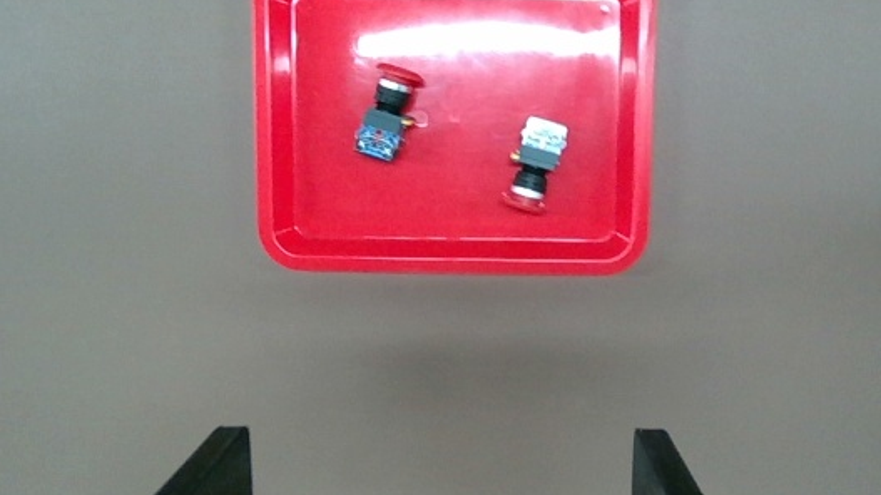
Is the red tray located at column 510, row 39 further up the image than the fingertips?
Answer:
yes
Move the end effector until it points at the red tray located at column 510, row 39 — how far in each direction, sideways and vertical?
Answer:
right by 3 cm; up by 16 cm
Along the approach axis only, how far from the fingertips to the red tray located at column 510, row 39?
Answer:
41 cm
